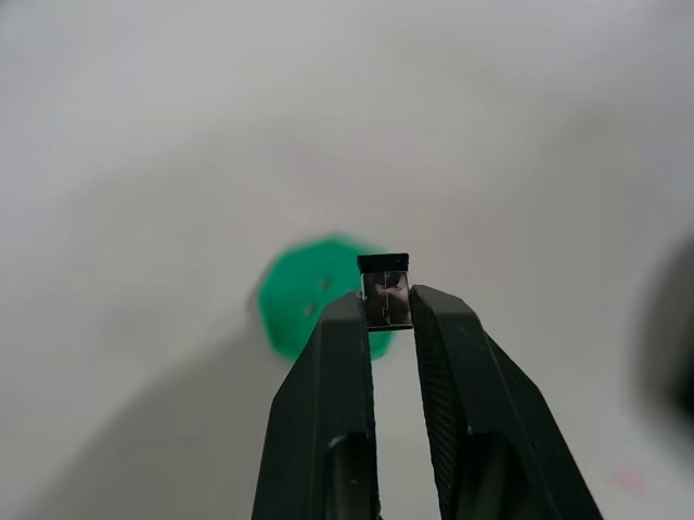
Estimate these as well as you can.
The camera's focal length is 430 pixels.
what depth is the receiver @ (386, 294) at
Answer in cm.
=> I'd say 10.1 centimeters.
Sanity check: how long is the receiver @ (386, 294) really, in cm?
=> It measures roughly 1.9 centimeters.
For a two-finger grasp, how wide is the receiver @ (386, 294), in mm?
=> The receiver @ (386, 294): about 11 millimeters.
